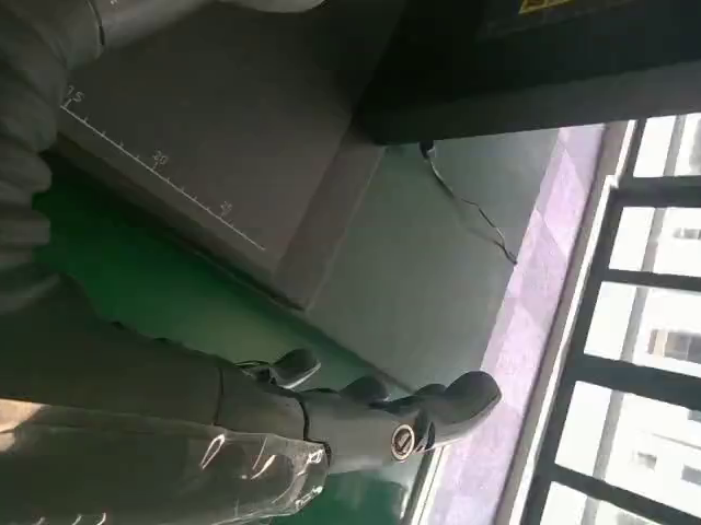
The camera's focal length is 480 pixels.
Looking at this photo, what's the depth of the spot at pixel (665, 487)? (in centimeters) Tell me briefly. From the lens, the spot at pixel (665, 487) is about 120 centimeters away.
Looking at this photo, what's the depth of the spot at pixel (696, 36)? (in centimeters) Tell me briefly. From the lens, the spot at pixel (696, 36) is about 18 centimeters away.
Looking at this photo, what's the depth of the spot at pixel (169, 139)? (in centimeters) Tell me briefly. From the lens, the spot at pixel (169, 139) is about 24 centimeters away.
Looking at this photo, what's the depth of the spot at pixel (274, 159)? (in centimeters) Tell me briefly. From the lens, the spot at pixel (274, 159) is about 28 centimeters away.
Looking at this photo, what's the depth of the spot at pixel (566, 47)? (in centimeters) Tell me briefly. From the lens, the spot at pixel (566, 47) is about 22 centimeters away.
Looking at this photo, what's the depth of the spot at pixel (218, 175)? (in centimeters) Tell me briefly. From the lens, the spot at pixel (218, 175) is about 26 centimeters away.
